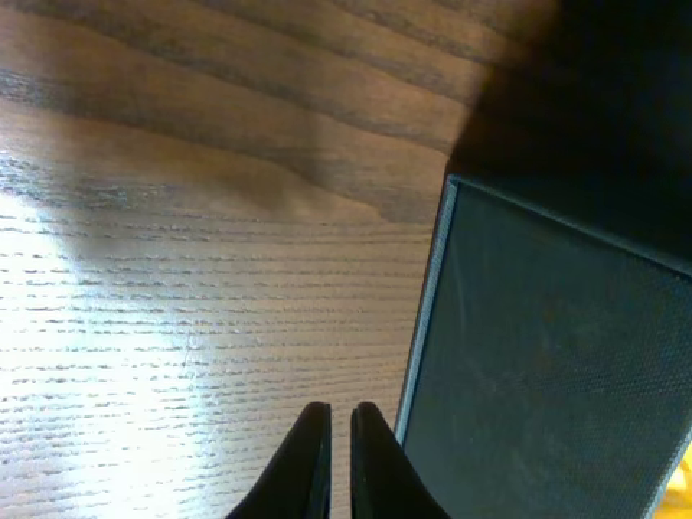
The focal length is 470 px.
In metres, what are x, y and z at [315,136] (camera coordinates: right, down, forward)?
(-0.008, -0.031, 0.117)

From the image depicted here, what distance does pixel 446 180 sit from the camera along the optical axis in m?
0.14

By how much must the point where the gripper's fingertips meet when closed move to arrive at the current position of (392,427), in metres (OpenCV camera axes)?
(0.020, 0.029, 0.080)

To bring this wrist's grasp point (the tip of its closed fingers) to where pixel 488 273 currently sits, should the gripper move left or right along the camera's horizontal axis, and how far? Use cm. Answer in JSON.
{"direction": "right", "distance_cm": 4.0}

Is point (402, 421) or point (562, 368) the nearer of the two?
point (562, 368)

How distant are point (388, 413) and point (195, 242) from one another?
0.320ft

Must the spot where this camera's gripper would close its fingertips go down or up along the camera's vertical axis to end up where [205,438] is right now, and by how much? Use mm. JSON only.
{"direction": "down", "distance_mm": 21}

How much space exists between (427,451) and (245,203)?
0.10 meters

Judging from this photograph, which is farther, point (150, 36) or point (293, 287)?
point (293, 287)

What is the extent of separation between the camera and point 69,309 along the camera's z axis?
0.11 m

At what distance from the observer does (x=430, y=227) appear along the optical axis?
144mm

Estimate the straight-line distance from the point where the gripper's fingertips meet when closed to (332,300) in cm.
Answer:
5.0

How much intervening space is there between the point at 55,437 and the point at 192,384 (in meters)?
0.04

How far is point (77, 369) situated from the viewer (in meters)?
0.12

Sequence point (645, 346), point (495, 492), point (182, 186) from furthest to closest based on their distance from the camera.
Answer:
point (495, 492) → point (182, 186) → point (645, 346)

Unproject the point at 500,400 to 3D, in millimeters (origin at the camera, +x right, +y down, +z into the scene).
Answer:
(41, 37, 124)

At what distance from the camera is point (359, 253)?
13.7 cm

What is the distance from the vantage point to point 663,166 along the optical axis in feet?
0.58

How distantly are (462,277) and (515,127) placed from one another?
1.92 inches

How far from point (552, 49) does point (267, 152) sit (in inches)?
3.52

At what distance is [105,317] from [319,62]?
0.08m

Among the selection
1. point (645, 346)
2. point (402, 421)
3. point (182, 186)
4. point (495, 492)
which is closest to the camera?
point (645, 346)

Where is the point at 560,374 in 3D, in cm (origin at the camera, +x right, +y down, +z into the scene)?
(4.8, 2.6, 10.6)

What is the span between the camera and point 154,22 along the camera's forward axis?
9.4cm

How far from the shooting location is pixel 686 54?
15.9cm

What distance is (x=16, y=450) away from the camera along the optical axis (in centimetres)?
11.8

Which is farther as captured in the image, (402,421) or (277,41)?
(402,421)
